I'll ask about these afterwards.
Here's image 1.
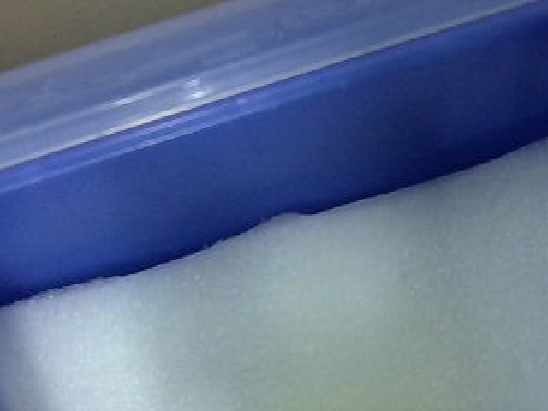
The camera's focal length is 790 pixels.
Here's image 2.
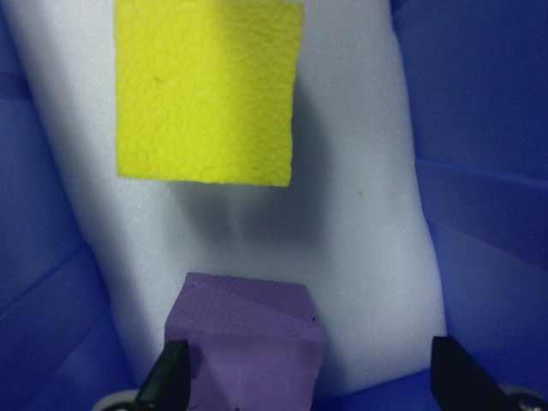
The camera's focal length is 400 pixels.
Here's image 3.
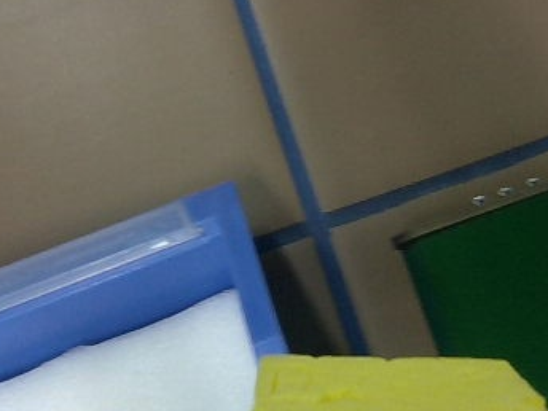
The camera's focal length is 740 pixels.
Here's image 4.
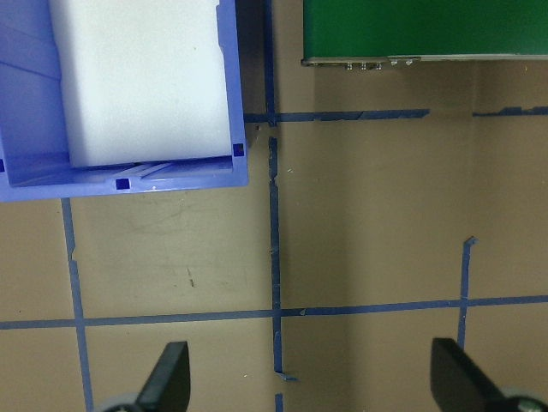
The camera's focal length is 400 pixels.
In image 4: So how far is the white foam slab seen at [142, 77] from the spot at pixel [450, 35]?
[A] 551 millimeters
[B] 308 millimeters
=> [B] 308 millimeters
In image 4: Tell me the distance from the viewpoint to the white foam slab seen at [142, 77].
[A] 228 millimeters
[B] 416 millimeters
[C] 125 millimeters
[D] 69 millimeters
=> [B] 416 millimeters
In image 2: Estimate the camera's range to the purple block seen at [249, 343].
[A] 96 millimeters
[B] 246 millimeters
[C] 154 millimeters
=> [C] 154 millimeters
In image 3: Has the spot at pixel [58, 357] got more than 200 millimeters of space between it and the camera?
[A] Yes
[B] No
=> [A] Yes
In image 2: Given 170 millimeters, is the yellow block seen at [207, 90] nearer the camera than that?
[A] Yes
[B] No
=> [A] Yes
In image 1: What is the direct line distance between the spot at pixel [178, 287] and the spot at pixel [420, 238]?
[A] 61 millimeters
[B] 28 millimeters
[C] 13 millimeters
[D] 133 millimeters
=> [A] 61 millimeters
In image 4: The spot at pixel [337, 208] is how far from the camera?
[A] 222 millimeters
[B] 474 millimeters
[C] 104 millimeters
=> [B] 474 millimeters
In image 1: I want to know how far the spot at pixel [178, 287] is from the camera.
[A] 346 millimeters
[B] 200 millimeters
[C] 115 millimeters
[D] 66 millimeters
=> [B] 200 millimeters
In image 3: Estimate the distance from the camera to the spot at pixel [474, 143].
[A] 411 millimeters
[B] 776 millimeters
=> [A] 411 millimeters
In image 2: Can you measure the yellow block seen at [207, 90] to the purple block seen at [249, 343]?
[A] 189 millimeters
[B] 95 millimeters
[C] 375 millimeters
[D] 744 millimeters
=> [B] 95 millimeters
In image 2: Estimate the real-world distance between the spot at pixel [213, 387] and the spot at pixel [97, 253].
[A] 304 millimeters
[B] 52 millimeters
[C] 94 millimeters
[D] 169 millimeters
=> [C] 94 millimeters
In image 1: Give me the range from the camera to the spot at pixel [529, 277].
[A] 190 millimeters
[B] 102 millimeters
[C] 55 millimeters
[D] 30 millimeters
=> [A] 190 millimeters
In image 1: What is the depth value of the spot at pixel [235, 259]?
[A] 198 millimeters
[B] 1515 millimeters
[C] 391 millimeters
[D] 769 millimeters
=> [A] 198 millimeters
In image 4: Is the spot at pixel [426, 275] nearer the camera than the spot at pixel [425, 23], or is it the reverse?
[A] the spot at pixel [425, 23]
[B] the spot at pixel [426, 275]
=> [A] the spot at pixel [425, 23]
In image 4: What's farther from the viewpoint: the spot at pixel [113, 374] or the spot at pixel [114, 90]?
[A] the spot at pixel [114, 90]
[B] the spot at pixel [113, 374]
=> [B] the spot at pixel [113, 374]
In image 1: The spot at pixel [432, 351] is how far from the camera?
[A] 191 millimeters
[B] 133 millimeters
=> [A] 191 millimeters
